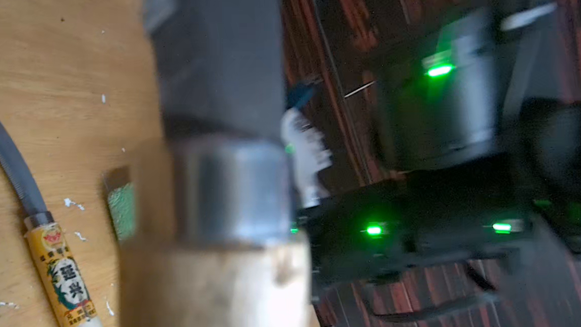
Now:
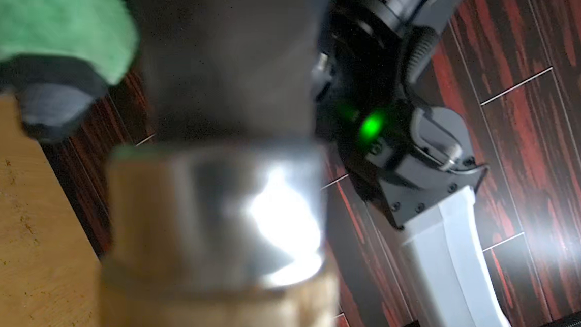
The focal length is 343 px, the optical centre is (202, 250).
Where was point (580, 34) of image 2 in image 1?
out of view
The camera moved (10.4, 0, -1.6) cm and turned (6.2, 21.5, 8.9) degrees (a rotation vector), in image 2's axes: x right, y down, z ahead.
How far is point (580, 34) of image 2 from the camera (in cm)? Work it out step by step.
Same point in image 1: out of view, so can't triangulate
Depth by eye ≈ 54.3 cm
